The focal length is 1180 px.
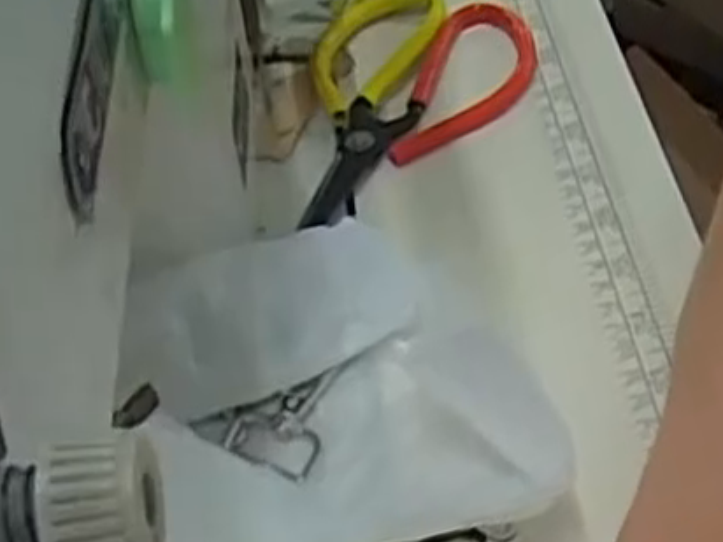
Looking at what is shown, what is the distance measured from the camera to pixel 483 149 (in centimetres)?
46.5

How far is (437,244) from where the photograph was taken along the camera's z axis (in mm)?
421

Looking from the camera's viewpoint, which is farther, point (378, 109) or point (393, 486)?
point (378, 109)

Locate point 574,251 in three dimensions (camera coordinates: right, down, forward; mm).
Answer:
(76, -7, 418)

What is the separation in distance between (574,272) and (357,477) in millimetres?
111

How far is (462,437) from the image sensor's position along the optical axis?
1.128 ft

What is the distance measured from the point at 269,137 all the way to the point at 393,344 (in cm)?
11.7

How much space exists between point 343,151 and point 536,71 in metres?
0.10

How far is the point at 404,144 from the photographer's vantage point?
45.8 centimetres

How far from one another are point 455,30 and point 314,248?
6.26 inches

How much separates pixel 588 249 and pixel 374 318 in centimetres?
8.6

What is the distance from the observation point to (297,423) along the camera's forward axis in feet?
1.23

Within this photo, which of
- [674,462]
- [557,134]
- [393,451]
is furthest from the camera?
[557,134]

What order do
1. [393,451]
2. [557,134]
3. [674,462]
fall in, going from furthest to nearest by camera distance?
[557,134] → [393,451] → [674,462]

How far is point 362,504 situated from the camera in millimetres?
347

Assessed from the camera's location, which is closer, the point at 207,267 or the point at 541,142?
the point at 207,267

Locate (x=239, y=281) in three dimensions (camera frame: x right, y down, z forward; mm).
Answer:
(-39, 3, 379)

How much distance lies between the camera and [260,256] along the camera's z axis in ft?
1.27

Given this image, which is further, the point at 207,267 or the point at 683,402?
the point at 207,267

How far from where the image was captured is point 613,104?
2.333 ft

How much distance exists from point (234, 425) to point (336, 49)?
0.20m

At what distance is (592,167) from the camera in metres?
0.45

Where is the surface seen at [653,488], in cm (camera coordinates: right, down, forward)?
(7.9, 5.9, 31.7)
